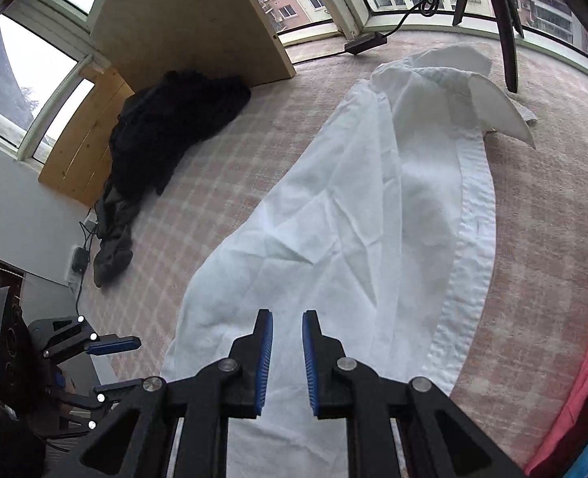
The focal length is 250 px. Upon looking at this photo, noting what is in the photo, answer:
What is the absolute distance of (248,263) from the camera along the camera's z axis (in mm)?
176

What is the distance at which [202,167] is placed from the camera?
0.345 m

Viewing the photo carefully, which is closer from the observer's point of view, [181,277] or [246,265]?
[246,265]

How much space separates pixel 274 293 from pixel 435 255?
10.8 cm

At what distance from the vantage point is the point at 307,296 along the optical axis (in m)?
0.158

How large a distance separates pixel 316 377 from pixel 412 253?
9.9 centimetres

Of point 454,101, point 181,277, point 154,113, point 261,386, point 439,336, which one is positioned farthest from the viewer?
point 154,113

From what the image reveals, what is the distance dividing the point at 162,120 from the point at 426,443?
1.498 ft

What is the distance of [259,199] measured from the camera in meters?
0.253

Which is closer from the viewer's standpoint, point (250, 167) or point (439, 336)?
point (439, 336)

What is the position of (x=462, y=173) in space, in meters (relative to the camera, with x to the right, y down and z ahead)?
(0.111, -0.045, 0.132)

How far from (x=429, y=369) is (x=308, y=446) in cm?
9.5

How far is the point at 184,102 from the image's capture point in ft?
1.113

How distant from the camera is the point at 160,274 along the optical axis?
29.9cm

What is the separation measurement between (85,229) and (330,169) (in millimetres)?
796

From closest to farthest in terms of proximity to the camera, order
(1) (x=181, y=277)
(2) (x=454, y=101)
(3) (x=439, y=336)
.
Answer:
1. (3) (x=439, y=336)
2. (2) (x=454, y=101)
3. (1) (x=181, y=277)

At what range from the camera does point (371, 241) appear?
0.495 ft

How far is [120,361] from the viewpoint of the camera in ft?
0.953

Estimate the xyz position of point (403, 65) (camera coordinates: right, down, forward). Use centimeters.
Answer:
(9.7, -15.4, 16.3)

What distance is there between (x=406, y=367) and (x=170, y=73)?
0.579 meters

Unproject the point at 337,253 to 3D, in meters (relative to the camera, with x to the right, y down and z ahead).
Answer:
(0.028, 0.009, 0.158)

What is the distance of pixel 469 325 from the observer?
10.4 cm

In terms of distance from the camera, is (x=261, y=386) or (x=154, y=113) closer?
(x=261, y=386)
